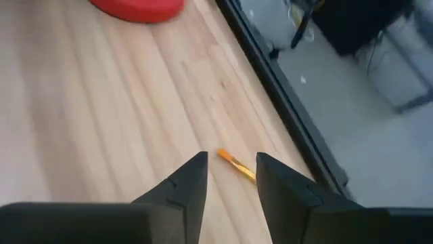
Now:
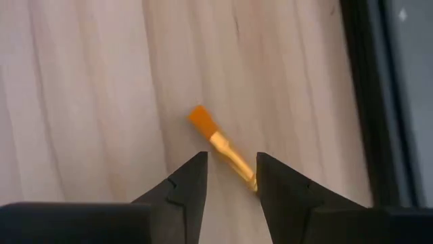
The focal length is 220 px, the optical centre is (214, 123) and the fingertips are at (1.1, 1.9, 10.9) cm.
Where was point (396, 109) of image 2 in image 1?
[304, 130]
